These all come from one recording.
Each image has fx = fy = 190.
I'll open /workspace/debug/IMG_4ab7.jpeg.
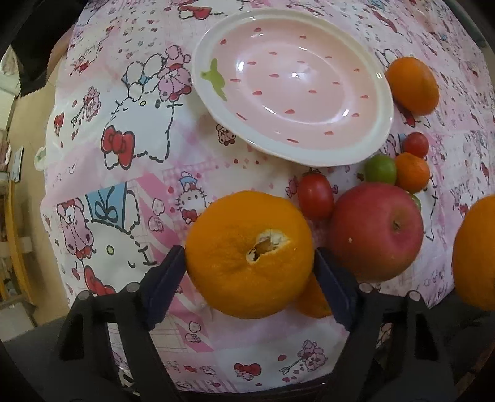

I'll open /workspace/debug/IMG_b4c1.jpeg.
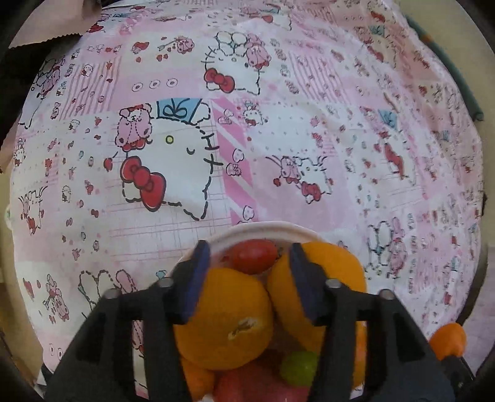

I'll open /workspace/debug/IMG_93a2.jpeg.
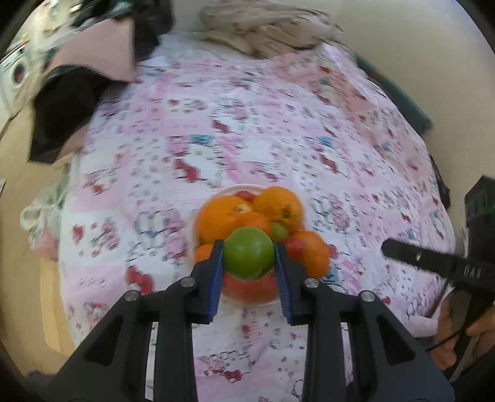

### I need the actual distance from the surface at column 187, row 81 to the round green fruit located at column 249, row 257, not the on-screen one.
57.0 cm.

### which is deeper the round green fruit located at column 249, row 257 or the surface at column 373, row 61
The surface at column 373, row 61.

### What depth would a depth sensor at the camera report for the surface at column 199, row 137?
38.6 cm.

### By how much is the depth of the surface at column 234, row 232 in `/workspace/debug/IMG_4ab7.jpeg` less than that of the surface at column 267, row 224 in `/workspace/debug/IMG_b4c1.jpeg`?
6.6 cm.

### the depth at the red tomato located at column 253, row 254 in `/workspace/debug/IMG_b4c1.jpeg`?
13.9 cm.

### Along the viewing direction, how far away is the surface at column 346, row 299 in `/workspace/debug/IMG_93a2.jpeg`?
6.7 cm.

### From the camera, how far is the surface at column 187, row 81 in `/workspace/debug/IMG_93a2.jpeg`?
47.9 cm.

